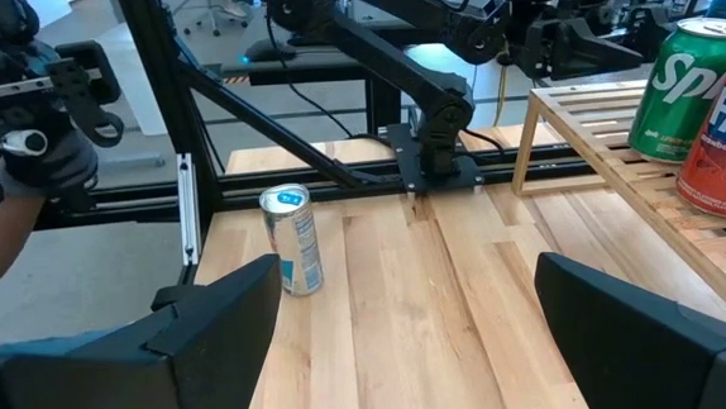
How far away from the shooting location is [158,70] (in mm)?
491

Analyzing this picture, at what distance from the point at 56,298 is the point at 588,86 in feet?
6.10

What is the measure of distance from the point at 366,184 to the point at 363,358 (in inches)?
11.07

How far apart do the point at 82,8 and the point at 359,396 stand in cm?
593.9

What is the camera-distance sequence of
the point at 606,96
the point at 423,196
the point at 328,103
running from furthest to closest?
the point at 328,103, the point at 423,196, the point at 606,96

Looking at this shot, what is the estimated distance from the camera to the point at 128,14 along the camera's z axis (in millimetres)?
454

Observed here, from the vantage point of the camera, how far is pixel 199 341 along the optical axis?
0.221 feet

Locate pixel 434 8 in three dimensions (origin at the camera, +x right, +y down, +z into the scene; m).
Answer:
(0.089, -0.242, 0.497)

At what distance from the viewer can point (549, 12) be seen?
43.2cm

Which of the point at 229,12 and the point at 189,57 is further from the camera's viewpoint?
the point at 229,12

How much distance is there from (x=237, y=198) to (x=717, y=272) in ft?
1.88

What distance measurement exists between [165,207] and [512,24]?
54.7cm

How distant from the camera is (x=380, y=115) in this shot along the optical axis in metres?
1.05

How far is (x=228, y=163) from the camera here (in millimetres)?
738

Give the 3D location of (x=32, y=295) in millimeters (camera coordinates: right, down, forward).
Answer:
(-1256, 346, 1580)

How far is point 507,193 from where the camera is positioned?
63.6cm

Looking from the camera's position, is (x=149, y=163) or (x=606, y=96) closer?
(x=606, y=96)

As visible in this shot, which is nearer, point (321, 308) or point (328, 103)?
point (321, 308)

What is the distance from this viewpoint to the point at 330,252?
0.56m

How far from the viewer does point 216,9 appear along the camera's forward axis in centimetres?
397.2

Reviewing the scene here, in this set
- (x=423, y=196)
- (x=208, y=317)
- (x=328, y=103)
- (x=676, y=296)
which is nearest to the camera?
(x=208, y=317)

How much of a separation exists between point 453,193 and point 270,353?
14.23 inches

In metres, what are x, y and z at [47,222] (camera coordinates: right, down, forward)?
(-0.463, 0.026, 0.608)
